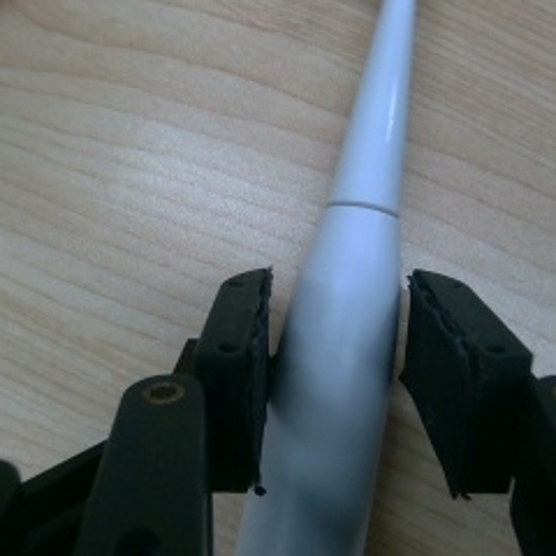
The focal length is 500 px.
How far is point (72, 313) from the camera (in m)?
0.12
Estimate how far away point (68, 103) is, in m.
0.12
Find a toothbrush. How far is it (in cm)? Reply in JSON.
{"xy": [304, 520], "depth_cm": 8.3}
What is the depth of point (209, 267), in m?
0.12
